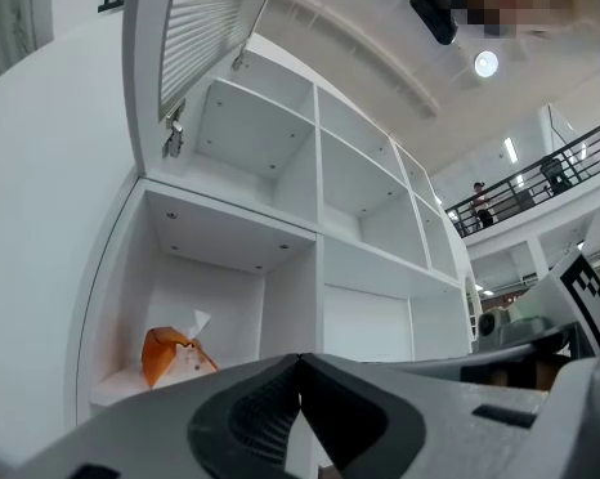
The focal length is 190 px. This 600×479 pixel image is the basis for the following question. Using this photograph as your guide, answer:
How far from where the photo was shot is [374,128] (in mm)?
769

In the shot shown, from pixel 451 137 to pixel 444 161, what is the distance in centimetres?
64.0

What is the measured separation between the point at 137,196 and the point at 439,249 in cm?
98.2

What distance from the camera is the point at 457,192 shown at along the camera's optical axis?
382.2cm

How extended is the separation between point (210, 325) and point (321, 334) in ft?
0.90

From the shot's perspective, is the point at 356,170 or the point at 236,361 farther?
the point at 356,170

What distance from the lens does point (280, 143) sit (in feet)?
1.73

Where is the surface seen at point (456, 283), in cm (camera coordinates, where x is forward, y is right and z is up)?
(61.8, 60.1, -15.7)

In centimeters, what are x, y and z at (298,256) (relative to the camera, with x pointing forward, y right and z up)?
(35.8, -0.4, -3.2)

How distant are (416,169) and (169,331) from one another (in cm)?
116.7

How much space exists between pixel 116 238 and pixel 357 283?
0.58 metres

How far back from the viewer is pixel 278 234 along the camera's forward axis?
0.30 m

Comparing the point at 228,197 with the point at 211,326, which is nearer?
the point at 228,197

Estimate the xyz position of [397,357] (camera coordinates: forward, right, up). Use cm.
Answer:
(64.9, 39.5, -46.5)

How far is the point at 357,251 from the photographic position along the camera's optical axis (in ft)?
1.26

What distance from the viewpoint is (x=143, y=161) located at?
0.623 ft

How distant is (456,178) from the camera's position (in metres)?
3.93

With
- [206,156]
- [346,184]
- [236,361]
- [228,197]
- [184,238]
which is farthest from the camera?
[346,184]

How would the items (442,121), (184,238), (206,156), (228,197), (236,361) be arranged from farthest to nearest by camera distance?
(442,121) → (206,156) → (236,361) → (184,238) → (228,197)

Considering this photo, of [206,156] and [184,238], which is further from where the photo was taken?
[206,156]

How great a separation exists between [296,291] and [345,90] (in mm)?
4871

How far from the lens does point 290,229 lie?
300 millimetres

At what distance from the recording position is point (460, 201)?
12.230ft
